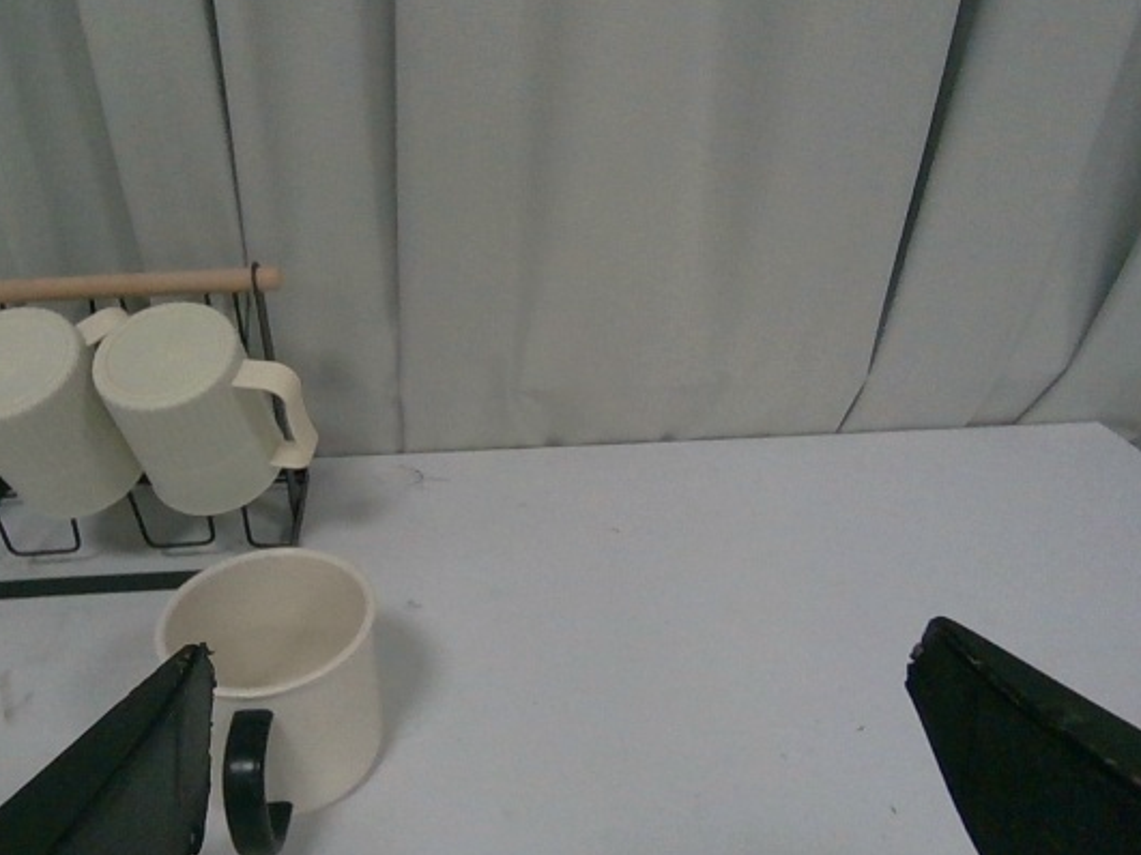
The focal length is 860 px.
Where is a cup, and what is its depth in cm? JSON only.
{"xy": [282, 617], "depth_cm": 42.8}
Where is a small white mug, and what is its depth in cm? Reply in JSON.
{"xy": [11, 377], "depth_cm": 42.8}
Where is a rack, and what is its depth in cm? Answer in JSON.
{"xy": [239, 286], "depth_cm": 49.5}
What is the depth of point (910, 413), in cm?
66.0
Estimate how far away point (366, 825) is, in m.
0.380
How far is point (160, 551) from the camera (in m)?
0.547
